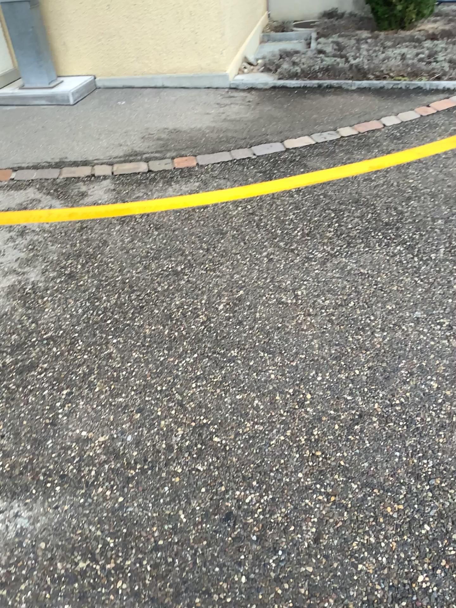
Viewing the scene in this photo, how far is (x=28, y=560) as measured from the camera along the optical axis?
4.70ft

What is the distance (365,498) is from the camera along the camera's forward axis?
1539 millimetres

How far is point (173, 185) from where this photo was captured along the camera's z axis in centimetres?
335

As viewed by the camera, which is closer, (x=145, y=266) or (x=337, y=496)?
(x=337, y=496)

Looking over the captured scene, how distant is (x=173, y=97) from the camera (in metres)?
4.97

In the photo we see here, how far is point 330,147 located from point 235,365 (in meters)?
2.37

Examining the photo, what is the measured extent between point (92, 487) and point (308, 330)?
107 centimetres

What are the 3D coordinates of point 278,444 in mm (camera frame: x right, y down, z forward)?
(174, 500, 1714)

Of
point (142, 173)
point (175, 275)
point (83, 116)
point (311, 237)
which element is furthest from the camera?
point (83, 116)

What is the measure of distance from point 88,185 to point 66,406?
194 cm

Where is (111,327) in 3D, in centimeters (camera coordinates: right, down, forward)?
(-51, 13, 223)

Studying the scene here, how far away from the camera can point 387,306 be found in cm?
228

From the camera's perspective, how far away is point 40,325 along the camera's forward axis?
2.26m

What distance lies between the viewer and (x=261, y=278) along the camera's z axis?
2480 millimetres

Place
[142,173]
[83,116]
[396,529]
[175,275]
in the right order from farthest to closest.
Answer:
[83,116] > [142,173] > [175,275] > [396,529]

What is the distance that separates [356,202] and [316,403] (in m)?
1.65

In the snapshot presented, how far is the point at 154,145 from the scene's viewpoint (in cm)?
391

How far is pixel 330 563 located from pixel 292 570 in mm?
108

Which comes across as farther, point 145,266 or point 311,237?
point 311,237

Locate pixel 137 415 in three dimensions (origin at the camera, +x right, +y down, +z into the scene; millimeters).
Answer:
(-325, 430, 1831)

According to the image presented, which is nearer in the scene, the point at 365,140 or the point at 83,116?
the point at 365,140

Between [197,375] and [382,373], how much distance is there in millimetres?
723

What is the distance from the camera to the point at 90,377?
199cm
